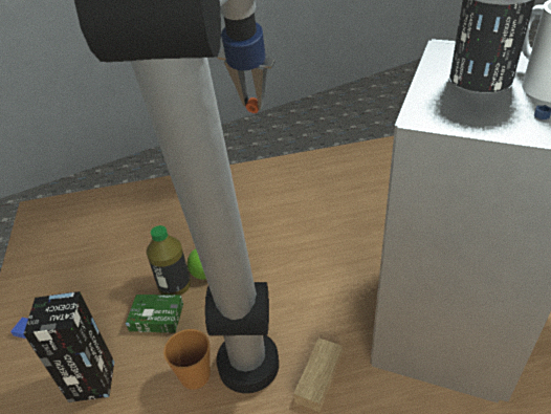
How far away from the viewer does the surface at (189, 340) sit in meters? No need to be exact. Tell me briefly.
0.85 m.

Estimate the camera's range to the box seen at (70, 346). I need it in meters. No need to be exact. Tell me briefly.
About 0.75 m from the camera.

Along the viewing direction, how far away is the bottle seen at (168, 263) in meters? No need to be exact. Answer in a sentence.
The bottle seen at (168, 263) sits about 0.94 m away.

